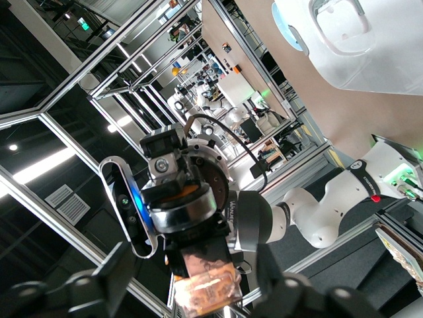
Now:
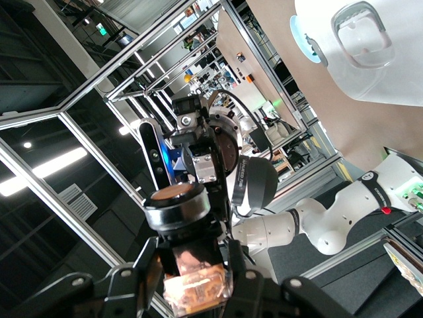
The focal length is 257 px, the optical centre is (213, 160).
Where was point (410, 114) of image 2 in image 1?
[396, 100]
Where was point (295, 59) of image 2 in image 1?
[280, 49]
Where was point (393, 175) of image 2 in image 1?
[381, 162]
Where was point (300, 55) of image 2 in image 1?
[284, 44]
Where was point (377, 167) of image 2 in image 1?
[366, 155]
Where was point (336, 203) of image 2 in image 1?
[326, 196]
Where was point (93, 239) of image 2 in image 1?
[81, 243]
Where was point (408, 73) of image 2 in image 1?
[390, 60]
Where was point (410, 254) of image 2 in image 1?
[400, 238]
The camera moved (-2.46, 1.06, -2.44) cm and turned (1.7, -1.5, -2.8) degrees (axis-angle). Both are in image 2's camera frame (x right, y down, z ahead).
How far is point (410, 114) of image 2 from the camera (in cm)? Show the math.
In image 1: (396, 100)
Lens distortion: small
Corrected for the turn = (396, 100) rotated by (-1.7, 1.5, 2.8) degrees = (408, 116)
Disparity in x = 408 − 410 = -2 px, too small to triangulate
Depth by eye ≈ 64.1 cm
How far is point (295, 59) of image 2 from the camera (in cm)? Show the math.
In image 1: (280, 49)
Lens distortion: small
Corrected for the turn = (280, 49) rotated by (-1.7, 1.5, 2.8) degrees = (292, 61)
Disparity in x = 292 − 295 = -3 px, too small to triangulate
Depth by eye ≈ 117.6 cm
